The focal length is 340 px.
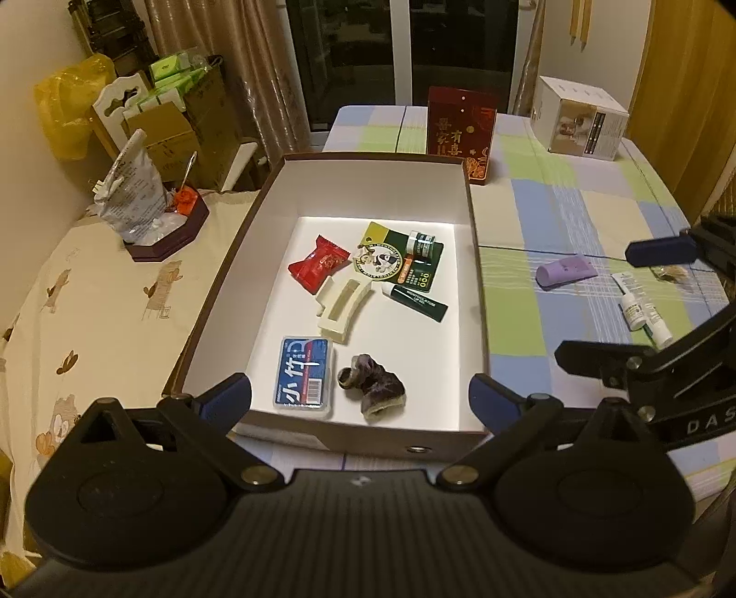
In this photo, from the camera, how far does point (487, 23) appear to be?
1276mm

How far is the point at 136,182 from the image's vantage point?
886 millimetres

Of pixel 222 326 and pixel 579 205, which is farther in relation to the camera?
pixel 579 205

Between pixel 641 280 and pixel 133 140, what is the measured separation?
1291 millimetres

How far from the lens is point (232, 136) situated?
1293 millimetres

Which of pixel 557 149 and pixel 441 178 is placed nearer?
pixel 441 178

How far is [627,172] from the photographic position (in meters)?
0.577

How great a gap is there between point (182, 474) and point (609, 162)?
2.896 ft

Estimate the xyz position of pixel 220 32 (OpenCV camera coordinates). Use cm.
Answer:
(-70.2, -129.0, 121.4)

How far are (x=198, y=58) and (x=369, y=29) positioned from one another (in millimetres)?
910

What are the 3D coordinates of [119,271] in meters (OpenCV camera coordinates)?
(-0.793, -0.075, 0.919)

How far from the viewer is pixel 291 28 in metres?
1.421

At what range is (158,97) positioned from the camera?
841 mm

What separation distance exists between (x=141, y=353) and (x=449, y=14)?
1.942 m

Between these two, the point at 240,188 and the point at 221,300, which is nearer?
the point at 221,300

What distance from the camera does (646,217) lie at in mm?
494

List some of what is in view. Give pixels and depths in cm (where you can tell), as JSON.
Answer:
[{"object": "box", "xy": [478, 295]}, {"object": "tabletop", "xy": [551, 221], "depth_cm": 49.9}, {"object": "purple tube", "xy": [564, 272], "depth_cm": 41.1}]

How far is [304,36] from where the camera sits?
1504mm
